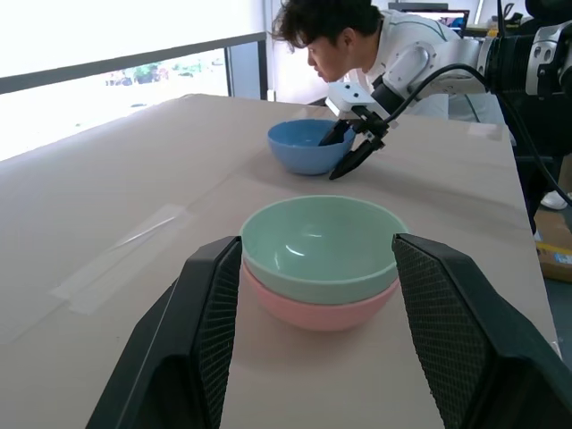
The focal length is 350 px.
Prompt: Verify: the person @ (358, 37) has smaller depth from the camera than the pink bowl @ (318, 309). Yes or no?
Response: No.

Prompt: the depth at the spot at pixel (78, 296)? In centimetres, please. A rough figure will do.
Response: 31 centimetres.

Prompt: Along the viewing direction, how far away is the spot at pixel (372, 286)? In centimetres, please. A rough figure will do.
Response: 23 centimetres.

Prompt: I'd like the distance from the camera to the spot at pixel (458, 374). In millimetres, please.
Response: 66 millimetres.

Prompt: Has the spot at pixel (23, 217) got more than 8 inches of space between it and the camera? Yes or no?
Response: Yes.

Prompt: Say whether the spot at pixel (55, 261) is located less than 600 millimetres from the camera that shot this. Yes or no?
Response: Yes.

